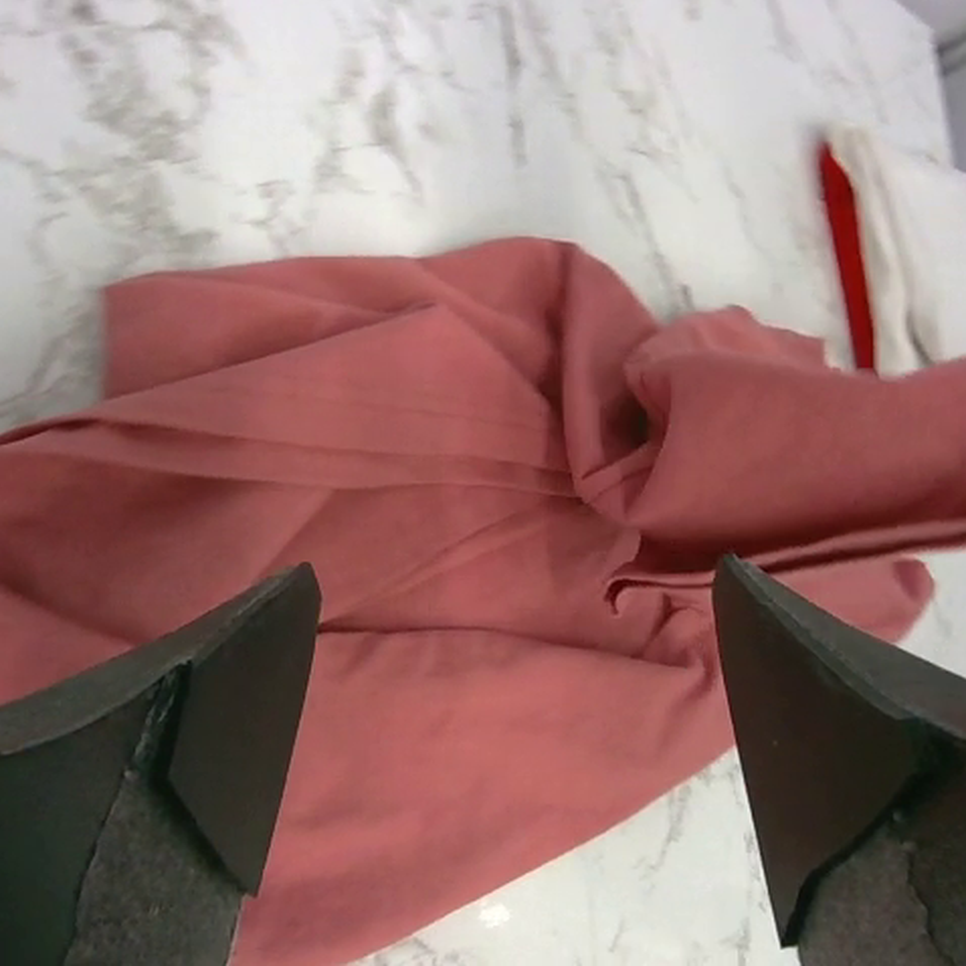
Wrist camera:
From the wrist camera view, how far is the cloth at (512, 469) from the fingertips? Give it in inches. About 6.9 inches.
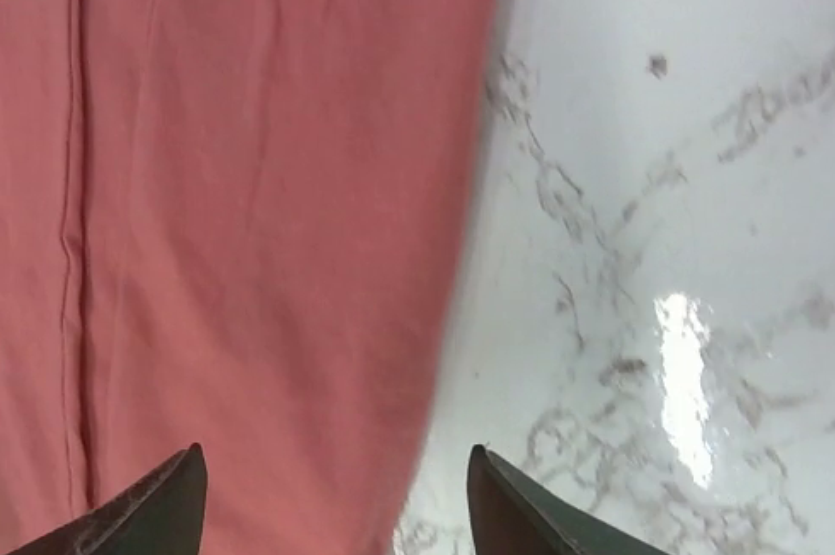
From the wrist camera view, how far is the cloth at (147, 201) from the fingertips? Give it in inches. About 5.2 inches.
